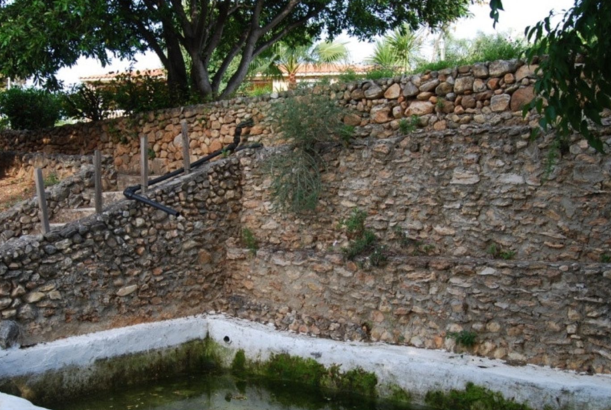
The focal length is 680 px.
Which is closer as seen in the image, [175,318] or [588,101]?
[588,101]

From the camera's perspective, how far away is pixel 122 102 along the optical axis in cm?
1396

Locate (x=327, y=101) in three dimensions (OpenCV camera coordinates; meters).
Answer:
(0.29, -1.41, 9.35)

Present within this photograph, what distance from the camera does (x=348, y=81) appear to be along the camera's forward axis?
9.97 m

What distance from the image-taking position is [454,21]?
15999 millimetres

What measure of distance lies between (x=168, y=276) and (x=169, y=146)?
12.4 ft

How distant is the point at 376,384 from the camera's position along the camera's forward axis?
7608mm

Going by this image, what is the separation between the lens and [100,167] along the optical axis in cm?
919

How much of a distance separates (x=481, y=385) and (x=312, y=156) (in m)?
3.85

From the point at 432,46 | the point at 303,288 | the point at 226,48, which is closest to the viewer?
the point at 303,288

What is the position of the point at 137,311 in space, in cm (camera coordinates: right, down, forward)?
(-226, 143, 896)

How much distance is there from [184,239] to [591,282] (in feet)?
17.5

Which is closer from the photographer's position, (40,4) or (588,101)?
(588,101)

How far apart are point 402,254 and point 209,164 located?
347 centimetres

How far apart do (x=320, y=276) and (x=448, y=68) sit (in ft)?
10.4

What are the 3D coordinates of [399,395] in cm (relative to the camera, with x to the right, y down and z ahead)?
(102, 207, 740)

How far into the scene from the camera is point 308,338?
8495 mm

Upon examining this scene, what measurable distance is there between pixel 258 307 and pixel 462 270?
315cm

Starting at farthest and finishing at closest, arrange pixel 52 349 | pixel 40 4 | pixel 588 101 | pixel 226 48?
pixel 226 48 → pixel 40 4 → pixel 52 349 → pixel 588 101

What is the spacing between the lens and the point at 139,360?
8.51 meters

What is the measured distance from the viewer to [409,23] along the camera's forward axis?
50.5 feet

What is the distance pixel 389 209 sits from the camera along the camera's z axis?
28.3ft

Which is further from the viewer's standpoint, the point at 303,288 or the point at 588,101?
the point at 303,288
